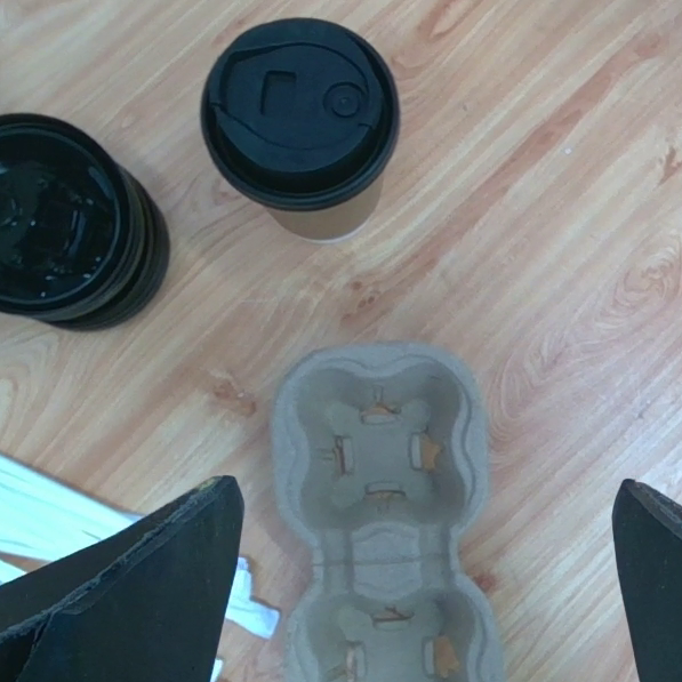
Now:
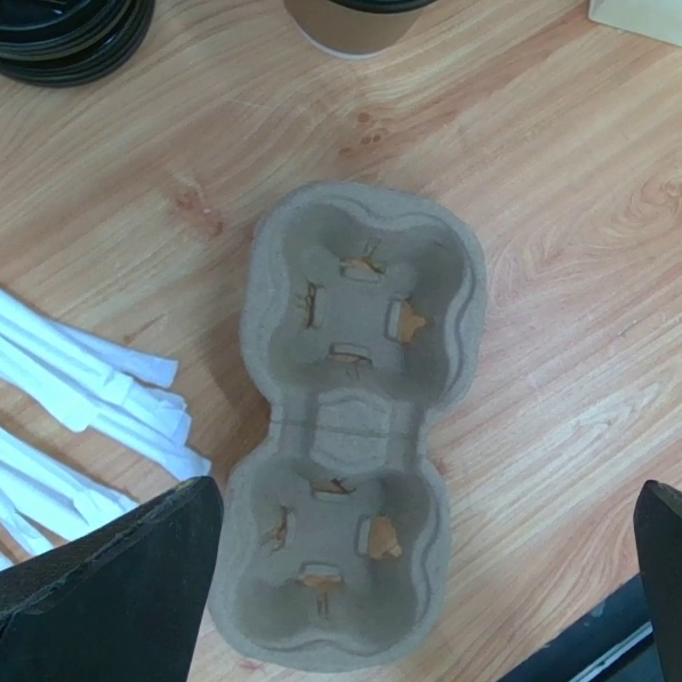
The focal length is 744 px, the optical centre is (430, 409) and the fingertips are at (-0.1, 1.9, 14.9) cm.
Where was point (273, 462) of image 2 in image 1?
[323, 601]
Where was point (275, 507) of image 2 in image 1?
[341, 644]
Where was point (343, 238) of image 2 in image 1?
[353, 391]
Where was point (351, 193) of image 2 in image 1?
[345, 354]
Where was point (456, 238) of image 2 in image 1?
[445, 368]
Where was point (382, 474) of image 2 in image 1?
[430, 595]
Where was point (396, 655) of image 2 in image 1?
out of view
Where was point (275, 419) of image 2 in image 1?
[317, 562]
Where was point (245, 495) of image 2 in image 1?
[301, 636]
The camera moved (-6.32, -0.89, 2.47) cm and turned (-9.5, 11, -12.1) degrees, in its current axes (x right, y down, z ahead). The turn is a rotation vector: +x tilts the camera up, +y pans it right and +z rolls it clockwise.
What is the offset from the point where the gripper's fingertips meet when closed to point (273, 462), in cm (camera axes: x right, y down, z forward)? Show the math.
Match in image 1: (323, 601)
Lens distortion: small
With the camera's turn undone = (323, 601) rotated by (9.5, -11, 12.1) degrees = (150, 438)
Disparity in x = 150 - 273 = -123 px
Pixels from centre = 150 - 430 = -280 px
Depth = (focal length · move right - pixels from centre · move ahead) / disparity = (744 · (-6.32) - (-280) · 2.47) / (-123) = (-4702.08 - (-691.6)) / (-123) = -4010.48 / (-123) = 32.6 cm
Right of the camera = (x - centre x) · depth / focal length = (273 - 430) · 32.6 / 744 = -6.9 cm
Down from the camera = (y - centre y) · depth / focal length = (462 - 409) · 32.6 / 744 = 2.3 cm
Offset = (right, down, depth) - fingertips = (-6.9, 2.3, 32.6) - (-0.1, 1.9, 14.9) = (-6.8, 0.4, 17.7) cm
Between the fingers? no
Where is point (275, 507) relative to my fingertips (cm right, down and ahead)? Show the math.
Match in image 1: (341, 644)
Lens distortion: small
With the camera's turn undone = (341, 644) rotated by (9.5, -11, 12.1) degrees = (162, 483)
Disparity in x = 162 - 275 = -113 px
Pixels from centre = 162 - 430 = -268 px
Depth = (focal length · move right - pixels from centre · move ahead) / disparity = (744 · (-6.32) - (-268) · 2.47) / (-113) = (-4702.08 - (-661.96)) / (-113) = -4040.12 / (-113) = 35.8 cm
Right of the camera = (x - centre x) · depth / focal length = (275 - 430) · 35.8 / 744 = -7.5 cm
Down from the camera = (y - centre y) · depth / focal length = (507 - 409) · 35.8 / 744 = 4.7 cm
Offset = (right, down, depth) - fingertips = (-7.5, 4.7, 35.8) - (-0.1, 1.9, 14.9) = (-7.4, 2.8, 20.9) cm
Between the fingers? no
